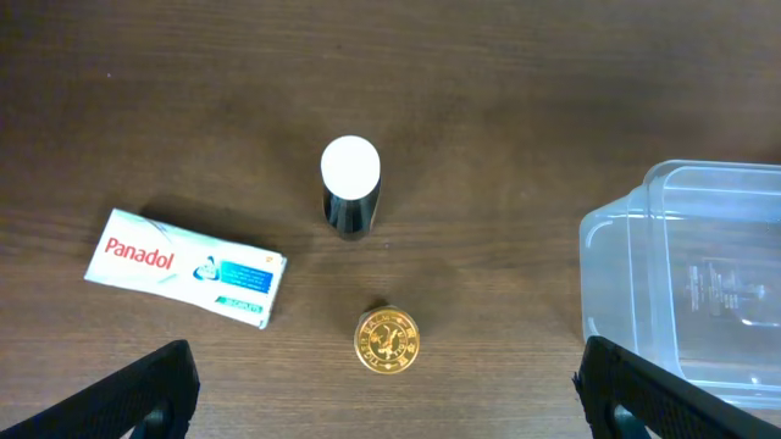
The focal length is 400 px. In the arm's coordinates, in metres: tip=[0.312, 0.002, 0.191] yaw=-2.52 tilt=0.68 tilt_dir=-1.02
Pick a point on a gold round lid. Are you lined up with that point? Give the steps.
Gold round lid: at (386, 333)
Where the gripper would land, going straight down: (376, 328)
Error right in the picture ≈ 0.005 m
Error up in the picture ≈ -0.003 m
Picture right, in the arm's axes = (cos(yaw), sin(yaw)) = (cos(-2.52), sin(-2.52)) = (-0.813, -0.582)
Picture up, in the arm's axes = (-sin(yaw), cos(yaw)) = (0.582, -0.813)
Move = error right × picture right + error up × picture up = 0.005 × (-0.813, -0.582) + (-0.003) × (0.582, -0.813) = (-0.006, 0.000) m
New position = tip + move = (0.312, 0.002) + (-0.006, 0.000) = (0.306, 0.002) m
Length of the move = √((-0.006)² + 0.000²) = 0.006 m
Lined up (within 0.02 m)? 0.006 < 0.02, so yes
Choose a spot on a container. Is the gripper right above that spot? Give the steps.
Container: at (681, 242)
Where the gripper would land, going straight down: (376, 328)
Error right in the picture ≈ 0.249 m
Error up in the picture ≈ 0.066 m
Picture right, in the arm's axes = (cos(yaw), sin(yaw)) = (cos(-2.52), sin(-2.52)) = (-0.813, -0.582)
Picture up, in the arm's axes = (-sin(yaw), cos(yaw)) = (0.582, -0.813)
Move = error right × picture right + error up × picture up = 0.249 × (-0.813, -0.582) + 0.066 × (0.582, -0.813) = (-0.164, -0.199) m
New position = tip + move = (0.312, 0.002) + (-0.164, -0.199) = (0.148, -0.197) m
Length of the move = √((-0.164)² + (-0.199)²) = 0.258 m
Lined up (within 0.02 m)? 0.258 ≥ 0.02, so no
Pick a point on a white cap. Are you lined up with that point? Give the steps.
White cap: at (350, 157)
Where the gripper would land, going straight down: (376, 328)
Error right in the picture ≈ -0.016 m
Error up in the picture ≈ 0.086 m
Picture right, in the arm's axes = (cos(yaw), sin(yaw)) = (cos(-2.52), sin(-2.52)) = (-0.813, -0.582)
Picture up, in the arm's axes = (-sin(yaw), cos(yaw)) = (0.582, -0.813)
Move = error right × picture right + error up × picture up = -0.016 × (-0.813, -0.582) + 0.086 × (0.582, -0.813) = (0.063, -0.061) m
New position = tip + move = (0.312, 0.002) + (0.063, -0.061) = (0.375, -0.059) m
Length of the move = √(0.063² + (-0.061)²) = 0.088 m
Lined up (within 0.02 m)? 0.088 ≥ 0.02, so no
